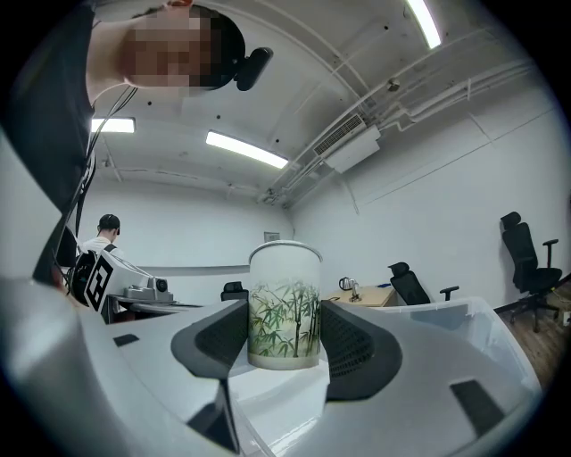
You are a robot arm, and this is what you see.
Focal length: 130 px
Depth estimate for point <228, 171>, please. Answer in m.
About 2.502 m

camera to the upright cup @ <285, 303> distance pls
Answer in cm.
About 7.9 cm

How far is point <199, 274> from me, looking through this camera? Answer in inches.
About 80.1 in

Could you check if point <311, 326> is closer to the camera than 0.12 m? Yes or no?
Yes

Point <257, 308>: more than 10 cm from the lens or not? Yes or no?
No

